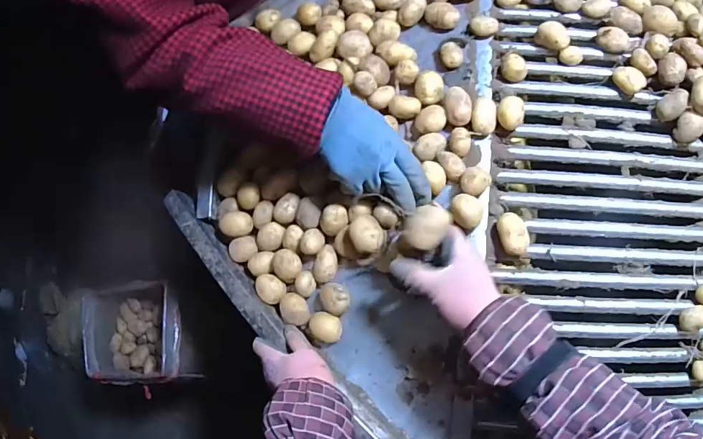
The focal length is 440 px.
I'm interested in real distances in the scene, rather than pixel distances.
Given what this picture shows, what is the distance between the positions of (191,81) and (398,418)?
459 millimetres

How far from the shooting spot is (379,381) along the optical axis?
0.527 m

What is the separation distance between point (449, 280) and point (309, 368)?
0.184 meters

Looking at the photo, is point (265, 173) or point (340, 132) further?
point (265, 173)

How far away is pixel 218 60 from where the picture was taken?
17.19 inches

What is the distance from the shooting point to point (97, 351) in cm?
87.2

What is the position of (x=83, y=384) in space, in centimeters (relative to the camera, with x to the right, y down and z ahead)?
(-116.5, 68.5, 154.3)

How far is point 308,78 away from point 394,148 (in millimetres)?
120

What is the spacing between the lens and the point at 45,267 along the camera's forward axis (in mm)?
1389

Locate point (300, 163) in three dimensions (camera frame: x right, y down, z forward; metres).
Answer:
(-0.070, -0.076, 0.598)

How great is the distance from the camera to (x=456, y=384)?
49.0 cm

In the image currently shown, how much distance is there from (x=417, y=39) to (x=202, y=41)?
31.4cm

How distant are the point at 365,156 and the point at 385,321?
204mm

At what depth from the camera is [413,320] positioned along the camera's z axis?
0.523 m

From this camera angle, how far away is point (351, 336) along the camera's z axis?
546 millimetres

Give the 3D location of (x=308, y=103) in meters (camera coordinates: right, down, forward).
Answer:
(-0.046, -0.119, 0.447)

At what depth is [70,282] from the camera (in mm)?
1427

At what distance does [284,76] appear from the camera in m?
0.446

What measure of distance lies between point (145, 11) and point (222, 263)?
32.8cm
